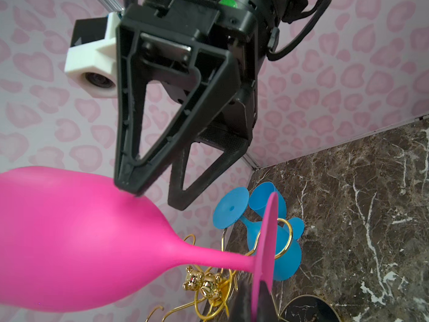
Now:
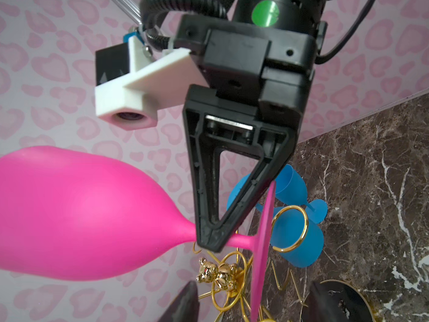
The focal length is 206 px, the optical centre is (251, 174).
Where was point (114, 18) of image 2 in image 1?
hidden
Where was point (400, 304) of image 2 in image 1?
[367, 317]
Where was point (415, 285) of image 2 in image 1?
[380, 299]
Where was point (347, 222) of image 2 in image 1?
[321, 239]
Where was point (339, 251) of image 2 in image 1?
[314, 268]
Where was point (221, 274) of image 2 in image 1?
[206, 283]
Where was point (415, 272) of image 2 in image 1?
[380, 287]
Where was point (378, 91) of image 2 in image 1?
[351, 123]
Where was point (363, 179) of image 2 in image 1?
[336, 200]
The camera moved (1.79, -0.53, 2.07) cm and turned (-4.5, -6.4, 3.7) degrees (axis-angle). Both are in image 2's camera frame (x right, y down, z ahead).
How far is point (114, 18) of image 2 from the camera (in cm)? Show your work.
In image 1: hidden, so can't triangulate
Estimated depth ~ 65.4 cm
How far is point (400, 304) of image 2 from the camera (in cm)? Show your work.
In image 1: (367, 317)
Lens distortion: small, but non-square pixels can throw off triangulation
Estimated depth ~ 35.6 cm
